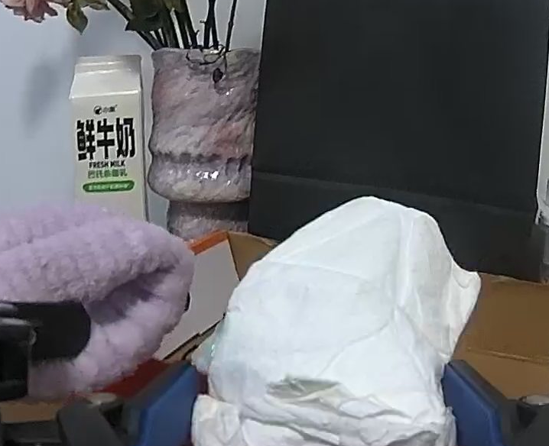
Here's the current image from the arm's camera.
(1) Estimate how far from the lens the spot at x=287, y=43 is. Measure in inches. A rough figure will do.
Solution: 19 in
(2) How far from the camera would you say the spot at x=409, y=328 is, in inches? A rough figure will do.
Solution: 5 in
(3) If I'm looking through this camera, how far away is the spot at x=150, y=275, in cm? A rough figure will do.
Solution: 22 cm
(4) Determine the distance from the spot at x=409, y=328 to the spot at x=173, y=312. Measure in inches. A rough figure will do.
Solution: 5 in
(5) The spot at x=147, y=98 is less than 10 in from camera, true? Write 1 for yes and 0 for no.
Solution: 0
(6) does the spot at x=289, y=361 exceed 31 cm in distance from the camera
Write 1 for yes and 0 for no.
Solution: 0
